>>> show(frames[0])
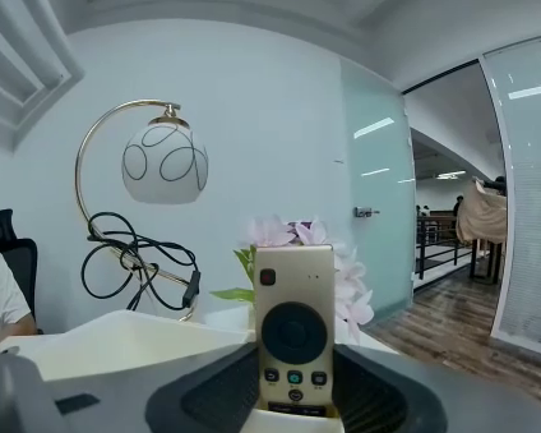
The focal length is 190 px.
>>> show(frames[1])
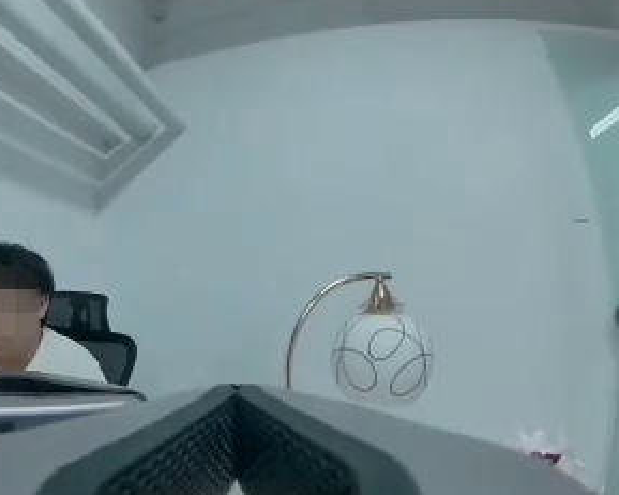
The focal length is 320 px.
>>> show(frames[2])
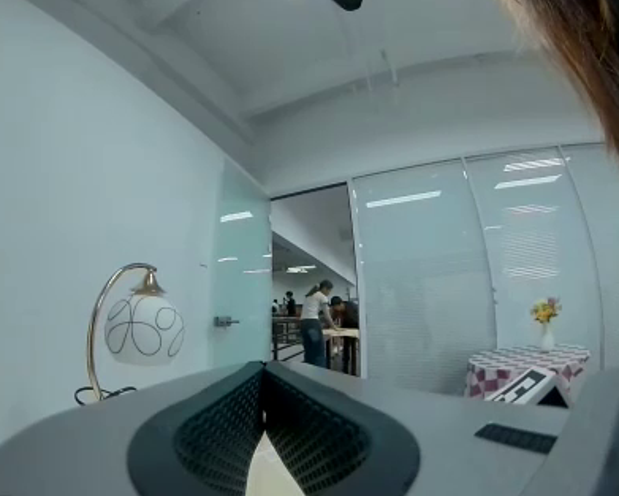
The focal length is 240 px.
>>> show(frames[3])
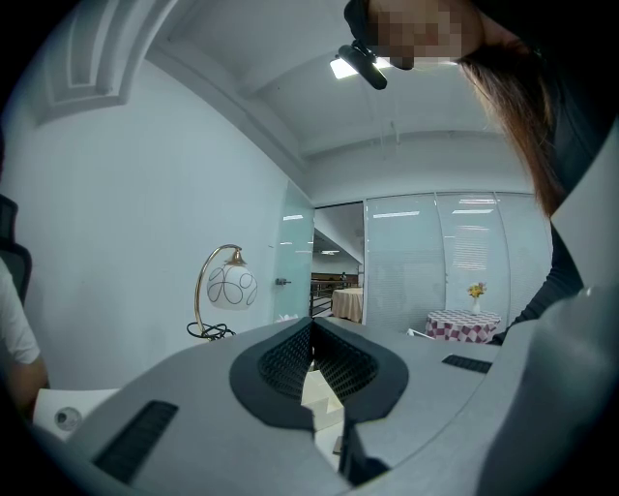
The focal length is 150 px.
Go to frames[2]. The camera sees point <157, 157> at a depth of 1.235 m.
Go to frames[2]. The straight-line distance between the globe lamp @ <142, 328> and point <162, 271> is 1.087 m.
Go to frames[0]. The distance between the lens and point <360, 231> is 1.360 m.
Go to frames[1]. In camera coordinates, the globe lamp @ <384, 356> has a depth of 0.373 m.
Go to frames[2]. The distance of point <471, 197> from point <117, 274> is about 2.395 m.
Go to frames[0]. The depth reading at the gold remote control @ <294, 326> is 0.092 m.
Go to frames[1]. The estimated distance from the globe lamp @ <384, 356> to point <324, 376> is 0.890 m.
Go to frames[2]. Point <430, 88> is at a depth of 2.220 m.
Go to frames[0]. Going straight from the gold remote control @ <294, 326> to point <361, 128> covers 1.732 m.
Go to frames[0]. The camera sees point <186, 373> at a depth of 0.059 m.
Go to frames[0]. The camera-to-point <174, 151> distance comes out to 0.241 m.
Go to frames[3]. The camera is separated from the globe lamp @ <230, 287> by 0.307 m.
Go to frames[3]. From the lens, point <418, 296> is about 1.556 m away.
